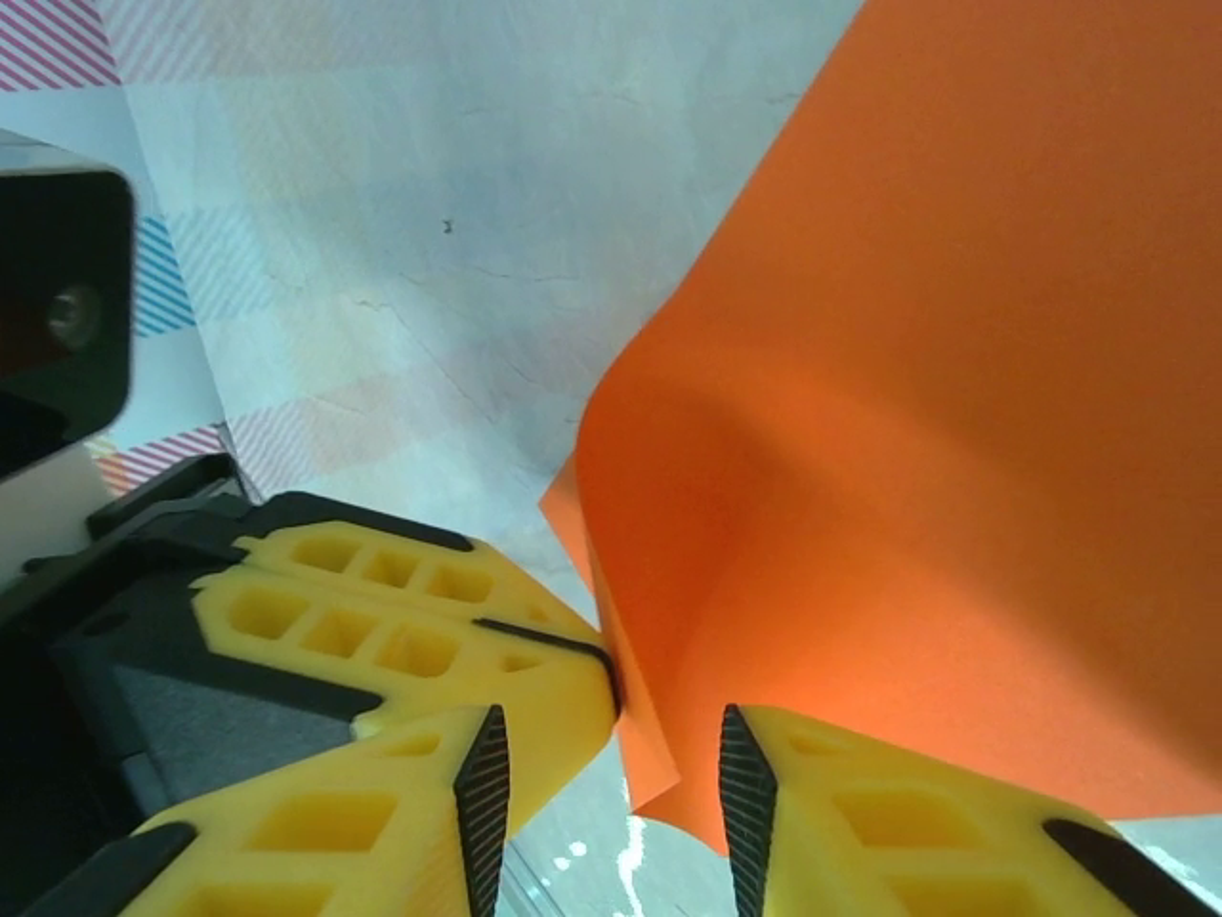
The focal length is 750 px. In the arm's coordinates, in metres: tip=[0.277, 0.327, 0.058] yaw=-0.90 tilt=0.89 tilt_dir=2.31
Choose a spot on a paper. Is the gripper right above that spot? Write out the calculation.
Paper: pixel (659, 755)
Spot straight below the gripper: (846, 587)
Gap right in the image: about -0.011 m
Gap up in the image: about -0.027 m
Image right, in the arm's axes = (cos(yaw), sin(yaw)) = (cos(-0.90), sin(-0.90)) = (0.622, -0.783)
Image up, in the arm's axes = (-sin(yaw), cos(yaw)) = (0.783, 0.622)
Move = gap right * image right + gap up * image up = -0.011 * (0.622, -0.783) + (-0.027) * (0.783, 0.622) = (-0.028, -0.008) m
Target = tip + move = (0.277, 0.327) + (-0.028, -0.008) = (0.249, 0.319) m
Distance to move = sqrt((-0.028)^2 + (-0.008)^2) = 0.029 m
Lined up (within 0.02 m)? 0.029 >= 0.02, so no
